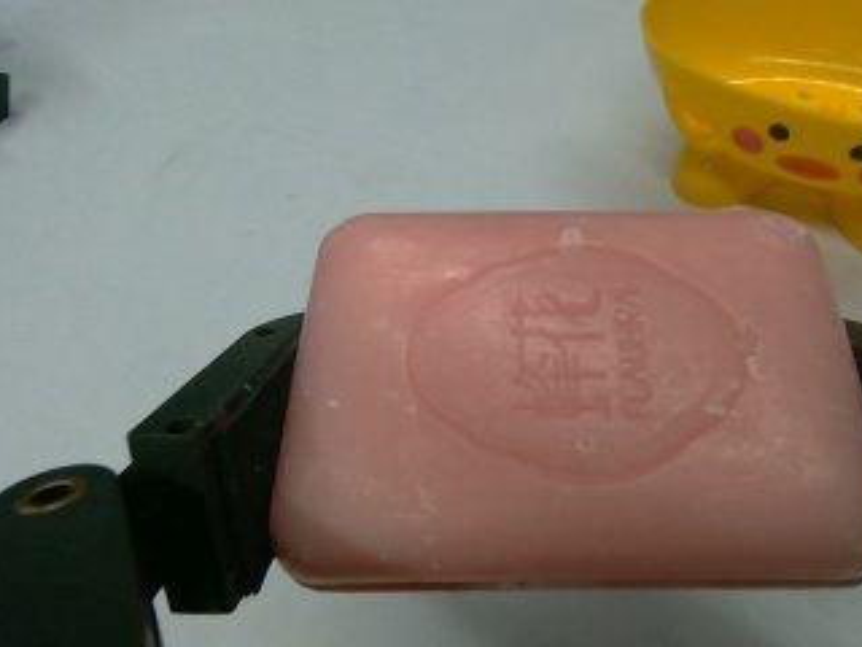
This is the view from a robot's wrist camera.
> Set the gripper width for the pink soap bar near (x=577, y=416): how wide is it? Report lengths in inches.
1.9
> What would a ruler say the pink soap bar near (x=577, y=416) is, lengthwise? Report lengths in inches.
2.8
